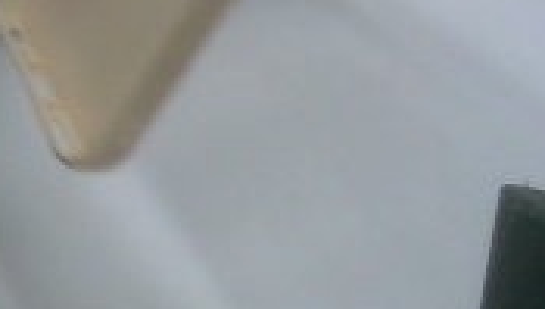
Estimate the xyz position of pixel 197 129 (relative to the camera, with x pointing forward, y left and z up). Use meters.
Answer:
(0.291, 0.033, 0.011)

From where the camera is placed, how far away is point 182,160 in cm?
27.7

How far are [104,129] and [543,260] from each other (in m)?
0.098

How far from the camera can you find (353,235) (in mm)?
262

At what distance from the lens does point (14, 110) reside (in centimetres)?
28.3

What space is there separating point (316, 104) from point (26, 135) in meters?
0.129

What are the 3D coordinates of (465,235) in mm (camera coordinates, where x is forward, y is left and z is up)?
(271, -72, -31)

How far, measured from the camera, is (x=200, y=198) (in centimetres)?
26.4

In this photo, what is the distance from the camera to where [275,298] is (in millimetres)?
237

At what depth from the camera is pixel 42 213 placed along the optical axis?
24.7 centimetres

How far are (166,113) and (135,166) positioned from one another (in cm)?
3.5

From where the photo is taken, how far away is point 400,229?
0.880 feet

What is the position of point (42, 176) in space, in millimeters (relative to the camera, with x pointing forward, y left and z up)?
(260, 92, -9)

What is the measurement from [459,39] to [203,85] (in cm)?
13.9

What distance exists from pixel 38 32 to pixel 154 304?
99 mm

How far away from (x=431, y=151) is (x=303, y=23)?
0.101 m

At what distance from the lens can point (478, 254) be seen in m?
0.265

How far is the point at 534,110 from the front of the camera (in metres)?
0.331
